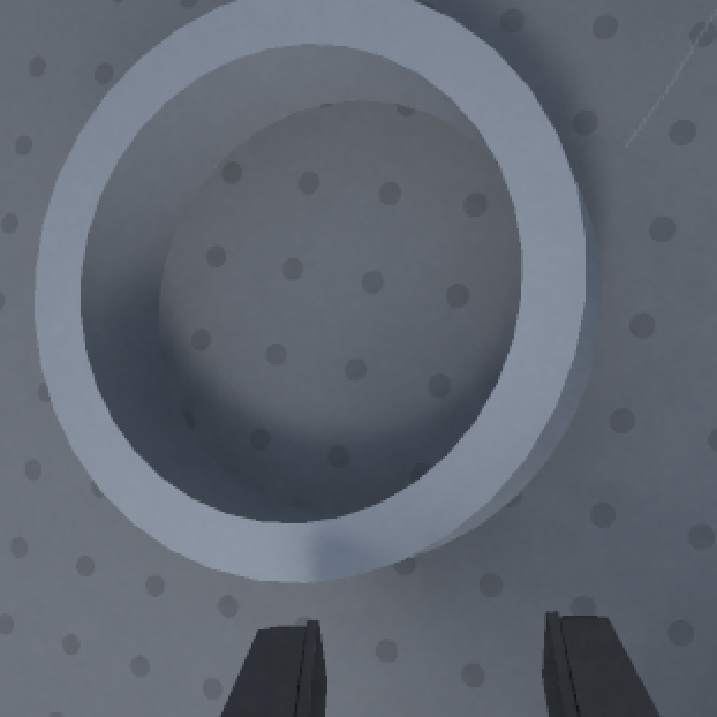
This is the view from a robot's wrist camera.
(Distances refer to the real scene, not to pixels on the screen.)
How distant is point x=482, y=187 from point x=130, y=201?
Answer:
6.2 cm
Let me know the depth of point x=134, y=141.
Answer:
16.1 cm
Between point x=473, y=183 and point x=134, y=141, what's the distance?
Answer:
5.8 cm
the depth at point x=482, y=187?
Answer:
16.3 cm
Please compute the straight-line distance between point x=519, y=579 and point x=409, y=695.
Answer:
2.9 cm
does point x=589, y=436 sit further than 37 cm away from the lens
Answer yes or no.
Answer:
No
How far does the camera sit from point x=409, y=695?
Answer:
15.8 cm
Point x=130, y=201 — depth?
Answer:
16.9 cm
